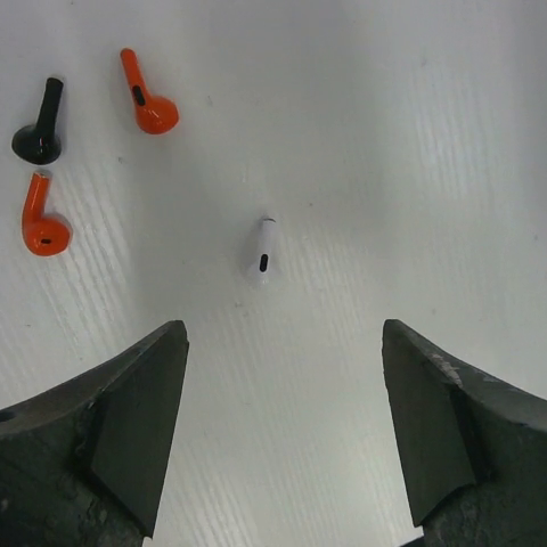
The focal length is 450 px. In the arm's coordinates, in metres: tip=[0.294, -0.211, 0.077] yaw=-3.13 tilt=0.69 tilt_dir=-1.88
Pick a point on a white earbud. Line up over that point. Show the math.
White earbud: at (261, 268)
Where the gripper would land: (250, 284)
Offset right in the picture: about 0.005 m
Offset up in the picture: about 0.008 m
Picture right, in the arm's axes = (cos(yaw), sin(yaw)) = (cos(-3.13), sin(-3.13)) = (-1.000, -0.012)
Picture up, in the arm's axes = (-sin(yaw), cos(yaw)) = (0.012, -1.000)
Move = offset right * picture right + offset up * picture up = 0.005 * (-1.000, -0.012) + 0.008 * (0.012, -1.000) = (-0.005, -0.008) m
Target = tip + move = (0.294, -0.211) + (-0.005, -0.008) = (0.289, -0.219) m
Distance to move = sqrt((-0.005)^2 + (-0.008)^2) = 0.009 m
Lined up already (within 0.02 m)? 0.009 < 0.02, so yes
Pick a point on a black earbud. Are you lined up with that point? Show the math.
Black earbud: at (35, 143)
Where the gripper would land: (250, 284)
Offset right in the picture: about -0.081 m
Offset up in the picture: about 0.064 m
Picture right, in the arm's axes = (cos(yaw), sin(yaw)) = (cos(-3.13), sin(-3.13)) = (-1.000, -0.012)
Picture up, in the arm's axes = (-sin(yaw), cos(yaw)) = (0.012, -1.000)
Move = offset right * picture right + offset up * picture up = -0.081 * (-1.000, -0.012) + 0.064 * (0.012, -1.000) = (0.082, -0.063) m
Target = tip + move = (0.294, -0.211) + (0.082, -0.063) = (0.376, -0.274) m
Distance to move = sqrt(0.082^2 + (-0.063)^2) = 0.103 m
Lined up (within 0.02 m)? 0.103 >= 0.02, so no
